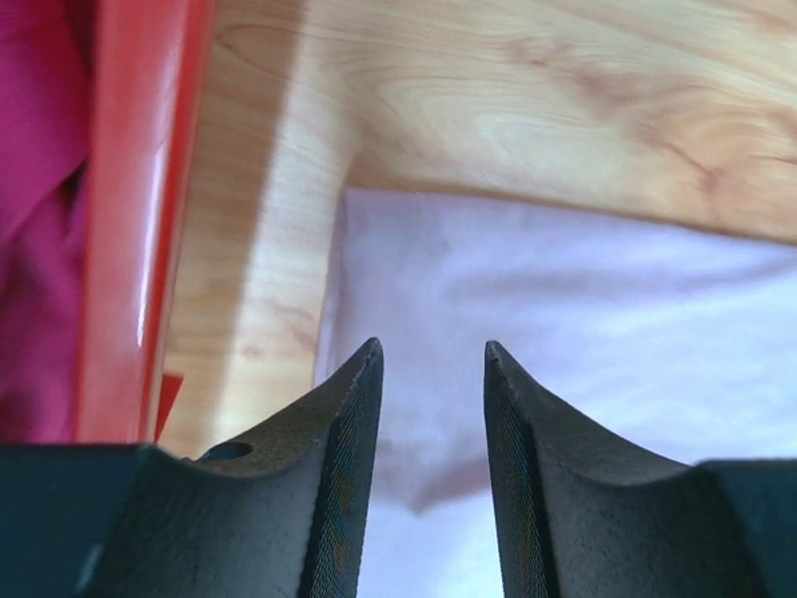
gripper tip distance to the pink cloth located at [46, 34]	4.3 in
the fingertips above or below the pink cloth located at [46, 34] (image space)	below
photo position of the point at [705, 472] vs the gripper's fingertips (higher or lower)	lower
